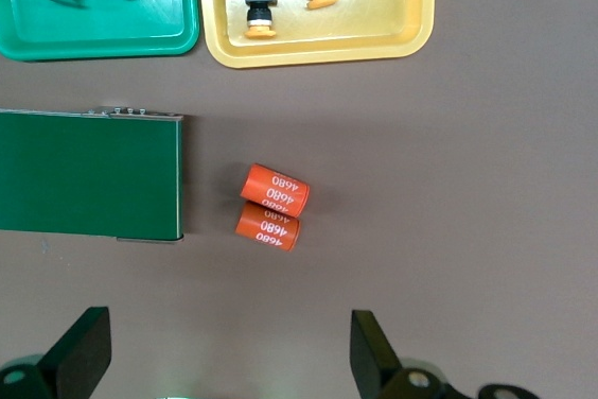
Question: Relative to the hand, does the orange cylinder seen at column 269, row 189 fall on the left or right?
Answer: right

Question: How far does the arm still need to advance before the fingertips are even with the orange cylinder seen at column 269, row 189?
Answer: 0.359 metres

